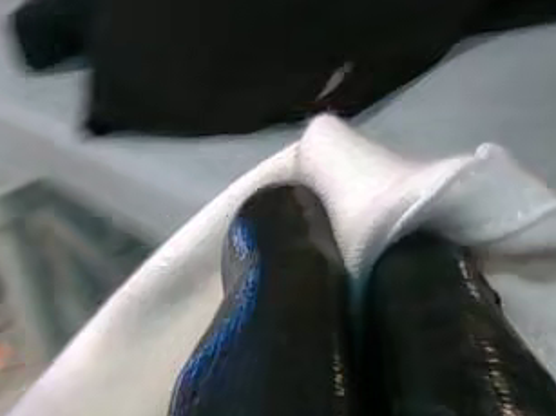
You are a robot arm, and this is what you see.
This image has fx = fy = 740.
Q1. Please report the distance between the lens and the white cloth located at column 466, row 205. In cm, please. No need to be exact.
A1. 8 centimetres.

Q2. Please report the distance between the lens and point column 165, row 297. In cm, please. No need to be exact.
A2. 11 centimetres.

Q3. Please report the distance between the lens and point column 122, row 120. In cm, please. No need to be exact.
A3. 45 centimetres.

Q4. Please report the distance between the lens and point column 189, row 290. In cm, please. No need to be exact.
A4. 11 centimetres.

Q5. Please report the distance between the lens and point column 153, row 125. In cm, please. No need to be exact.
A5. 44 centimetres.

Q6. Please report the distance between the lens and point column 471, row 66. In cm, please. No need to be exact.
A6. 47 centimetres.

